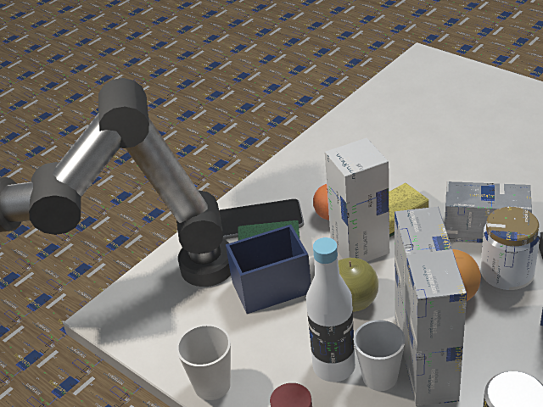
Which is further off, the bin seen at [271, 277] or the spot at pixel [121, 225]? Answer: the spot at pixel [121, 225]
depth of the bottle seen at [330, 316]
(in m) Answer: 1.12 m
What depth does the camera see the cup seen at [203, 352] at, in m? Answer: 1.22 m
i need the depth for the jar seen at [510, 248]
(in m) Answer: 1.25 m
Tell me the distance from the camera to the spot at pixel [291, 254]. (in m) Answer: 1.38 m
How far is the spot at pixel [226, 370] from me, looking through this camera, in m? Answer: 1.18 m
